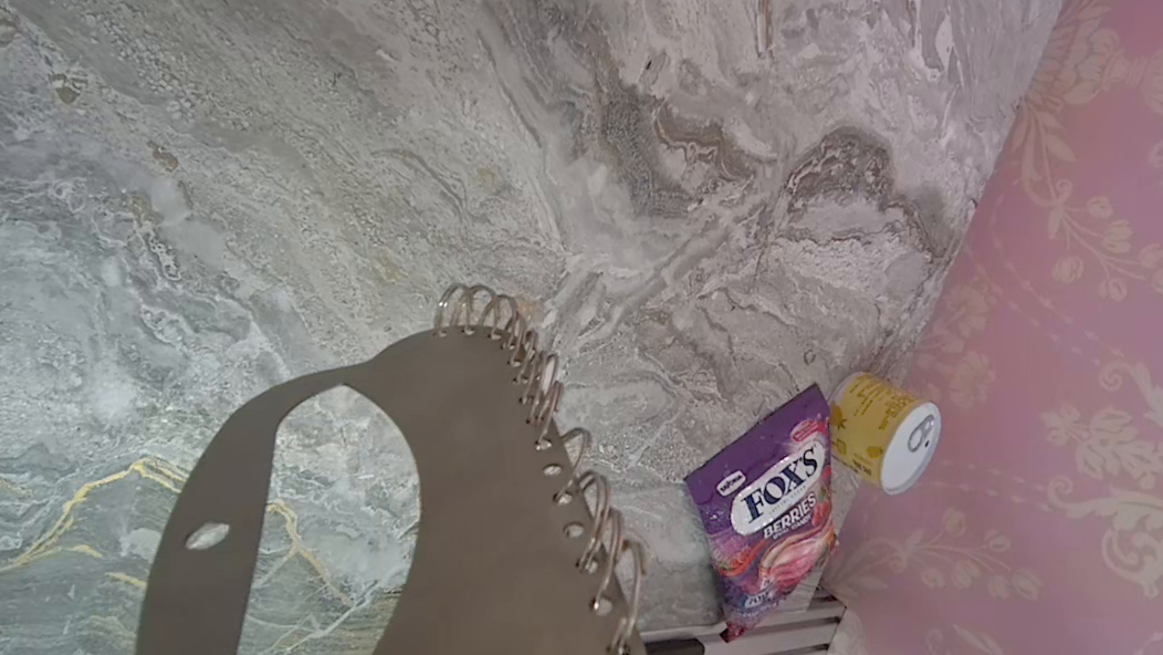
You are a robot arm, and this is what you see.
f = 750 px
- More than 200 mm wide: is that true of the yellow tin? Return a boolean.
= false
